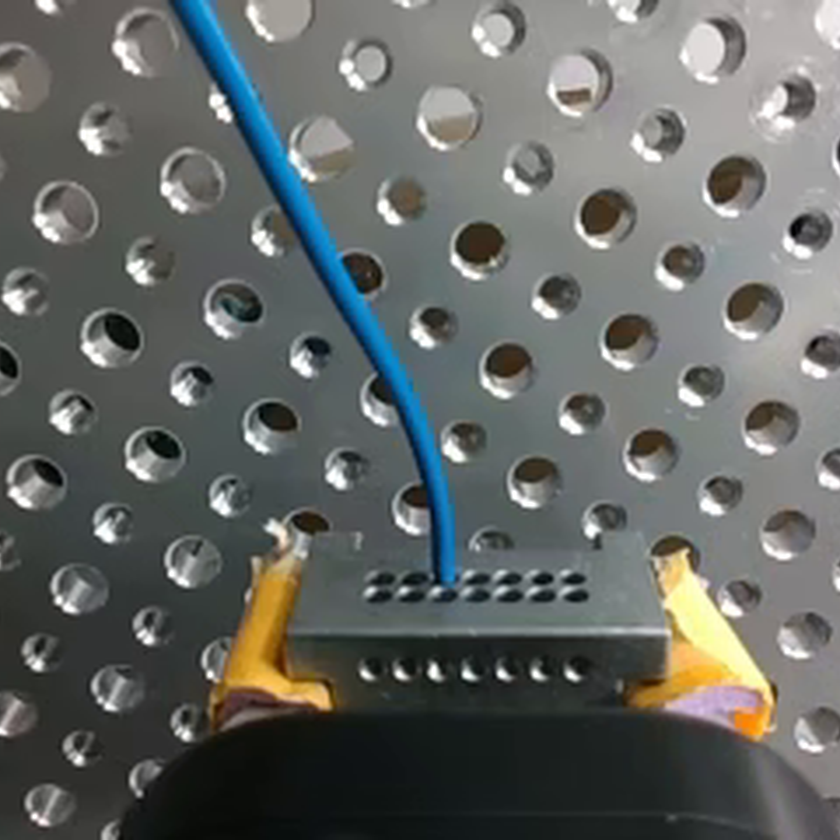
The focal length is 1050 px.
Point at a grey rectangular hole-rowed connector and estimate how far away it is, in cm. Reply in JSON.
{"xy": [533, 638], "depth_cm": 10.8}
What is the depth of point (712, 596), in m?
0.186
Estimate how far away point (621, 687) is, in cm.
10.9
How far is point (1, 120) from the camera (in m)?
0.157
